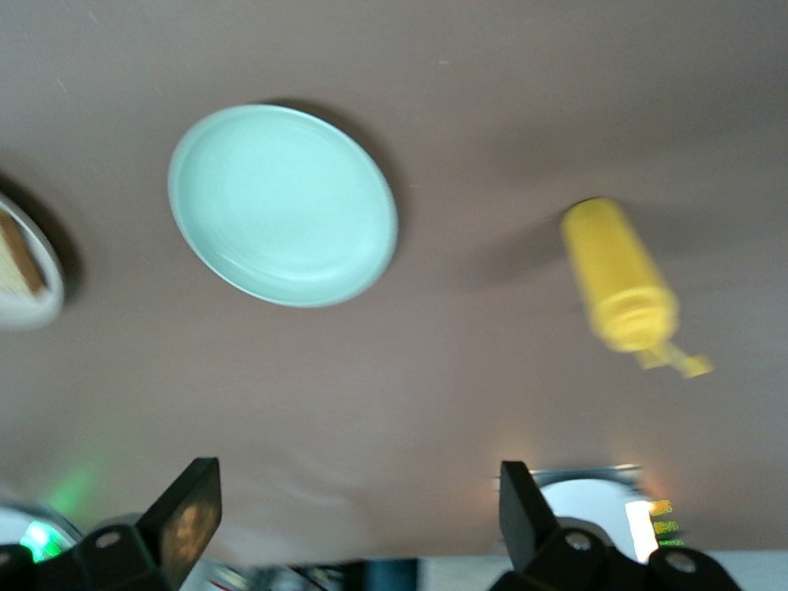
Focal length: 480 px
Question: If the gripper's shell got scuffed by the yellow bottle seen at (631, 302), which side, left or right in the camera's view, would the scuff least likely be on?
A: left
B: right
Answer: A

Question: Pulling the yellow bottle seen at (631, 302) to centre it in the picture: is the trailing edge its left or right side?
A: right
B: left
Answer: A

